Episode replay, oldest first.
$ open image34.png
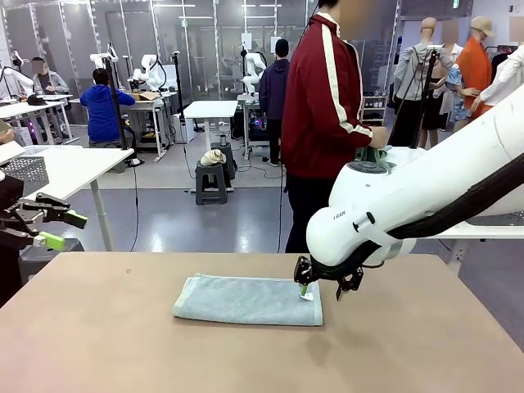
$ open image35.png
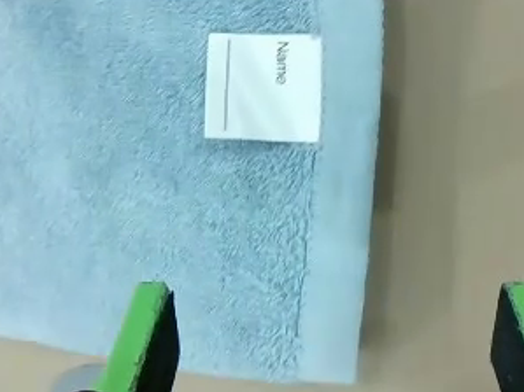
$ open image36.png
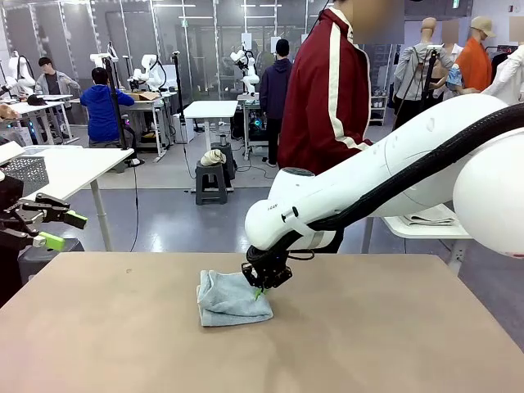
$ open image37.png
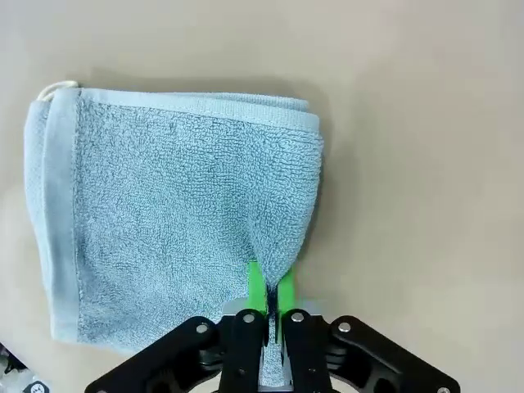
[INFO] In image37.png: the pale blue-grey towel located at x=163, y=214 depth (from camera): 14.5 cm
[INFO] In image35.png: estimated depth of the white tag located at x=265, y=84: 18.5 cm
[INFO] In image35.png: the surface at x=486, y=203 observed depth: 18.3 cm
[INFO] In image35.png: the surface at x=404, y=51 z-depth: 17.5 cm
